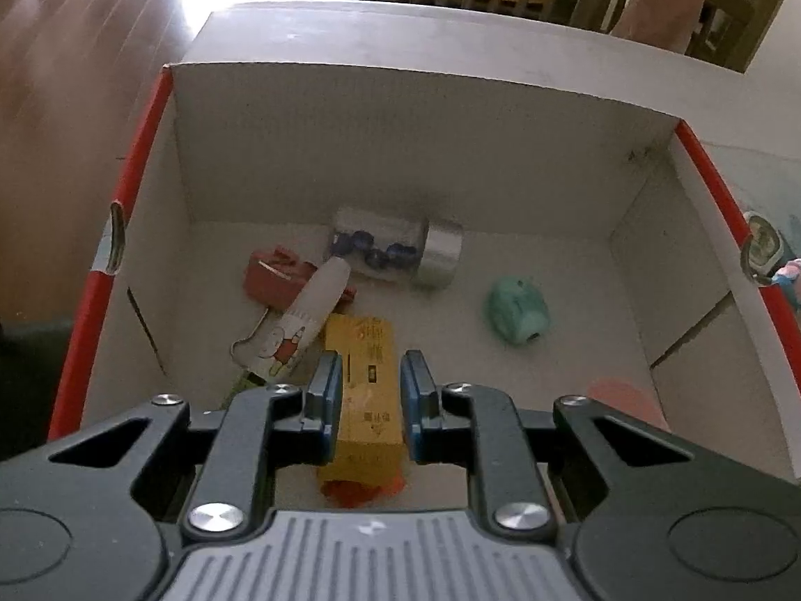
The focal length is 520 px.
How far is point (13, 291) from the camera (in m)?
1.075
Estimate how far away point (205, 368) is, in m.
0.243
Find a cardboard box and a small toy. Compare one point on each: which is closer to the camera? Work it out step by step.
Cardboard box: pixel (369, 436), depth ≈ 18.4 cm
Small toy: pixel (516, 310), depth ≈ 26.7 cm
Compare the depths: 18.4 < 26.7
Closer to the camera: cardboard box
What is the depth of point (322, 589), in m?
0.048
